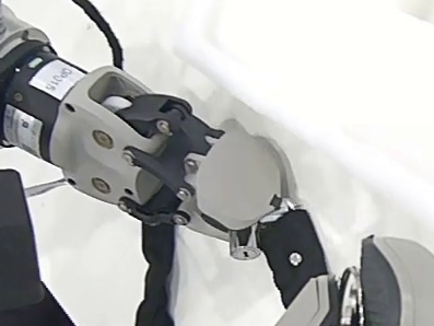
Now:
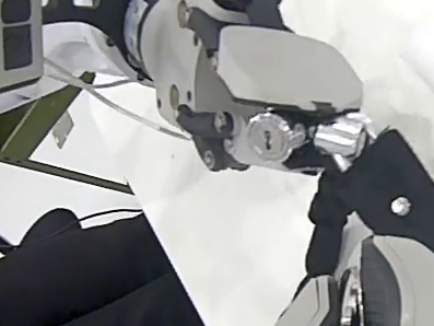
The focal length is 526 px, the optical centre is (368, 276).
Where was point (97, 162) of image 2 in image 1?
hidden
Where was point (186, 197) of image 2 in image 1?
[59, 241]
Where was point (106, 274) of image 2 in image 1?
out of view
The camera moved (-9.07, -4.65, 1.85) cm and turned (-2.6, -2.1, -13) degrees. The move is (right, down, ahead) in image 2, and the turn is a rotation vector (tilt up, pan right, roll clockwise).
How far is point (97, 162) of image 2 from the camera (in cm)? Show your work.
Same point in image 1: hidden, so can't triangulate
Estimated depth ≈ 173.0 cm
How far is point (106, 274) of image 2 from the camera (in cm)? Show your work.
Same point in image 1: out of view, so can't triangulate
Estimated depth ≈ 77.3 cm
